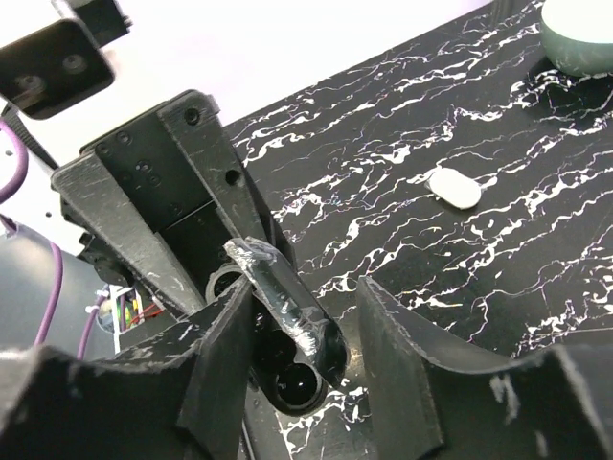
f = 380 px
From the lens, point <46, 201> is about 332 mm away.
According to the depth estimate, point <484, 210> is 472 mm from the camera.
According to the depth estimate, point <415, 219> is 486 mm from the camera.
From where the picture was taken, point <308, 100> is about 661 mm away.
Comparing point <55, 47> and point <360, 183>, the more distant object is point <360, 183>.
